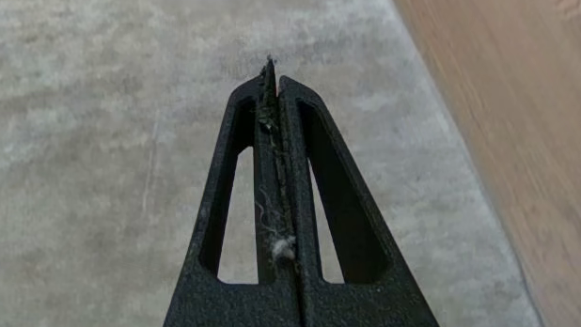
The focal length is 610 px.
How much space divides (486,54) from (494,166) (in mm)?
220

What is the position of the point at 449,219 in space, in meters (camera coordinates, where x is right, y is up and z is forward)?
(0.207, -0.074, 0.843)

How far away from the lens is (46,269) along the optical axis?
30.10 inches

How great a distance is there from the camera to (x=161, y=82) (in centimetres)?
94.2

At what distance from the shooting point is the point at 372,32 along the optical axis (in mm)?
1027

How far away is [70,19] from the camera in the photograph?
1.00 m

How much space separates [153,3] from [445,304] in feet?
2.22

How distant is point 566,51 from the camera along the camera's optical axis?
102.9cm

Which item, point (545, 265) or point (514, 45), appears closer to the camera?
point (545, 265)

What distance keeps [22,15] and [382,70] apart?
0.62 m

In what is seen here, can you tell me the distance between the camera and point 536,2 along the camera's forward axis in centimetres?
109.0

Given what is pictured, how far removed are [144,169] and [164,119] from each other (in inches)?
3.61

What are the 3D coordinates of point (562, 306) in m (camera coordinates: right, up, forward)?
(0.328, -0.174, 0.792)

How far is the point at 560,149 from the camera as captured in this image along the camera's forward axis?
92.1cm

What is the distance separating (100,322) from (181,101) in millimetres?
353

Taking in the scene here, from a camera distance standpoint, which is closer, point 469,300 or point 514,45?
point 469,300

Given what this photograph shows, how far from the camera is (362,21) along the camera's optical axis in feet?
3.41

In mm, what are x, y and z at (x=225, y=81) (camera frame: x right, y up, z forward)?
(-101, 123, 897)

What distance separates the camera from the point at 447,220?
84.1 cm

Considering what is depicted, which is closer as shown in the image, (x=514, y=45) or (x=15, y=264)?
(x=15, y=264)

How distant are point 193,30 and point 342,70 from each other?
0.26 m
